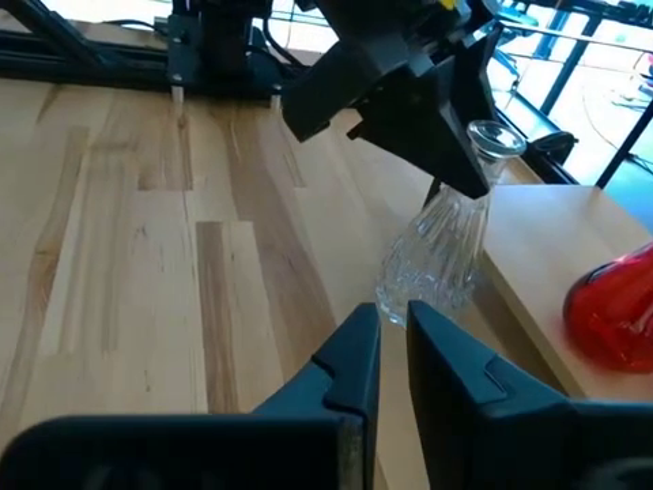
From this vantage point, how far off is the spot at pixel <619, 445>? 3.4 cm.
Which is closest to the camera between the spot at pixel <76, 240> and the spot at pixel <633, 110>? The spot at pixel <76, 240>.
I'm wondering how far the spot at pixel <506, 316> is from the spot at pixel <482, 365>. 30.0 cm.
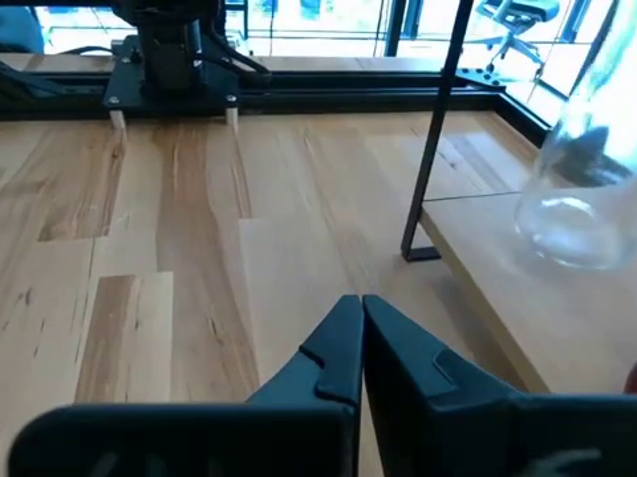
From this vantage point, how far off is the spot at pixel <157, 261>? 28.1 cm.
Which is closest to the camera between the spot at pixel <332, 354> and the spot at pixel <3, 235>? The spot at pixel <332, 354>.
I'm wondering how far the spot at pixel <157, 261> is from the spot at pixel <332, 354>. 23.5 cm.
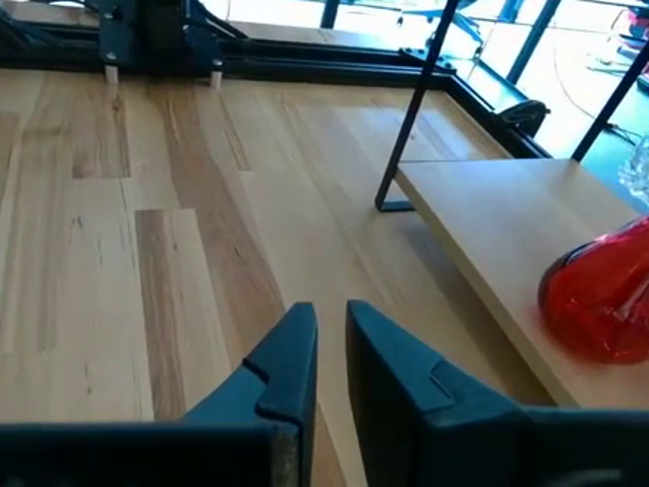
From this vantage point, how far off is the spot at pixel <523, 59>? 326.8 cm.
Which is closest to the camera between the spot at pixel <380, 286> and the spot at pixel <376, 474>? The spot at pixel <376, 474>.
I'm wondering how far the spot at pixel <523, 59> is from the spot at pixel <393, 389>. 367.1 cm.
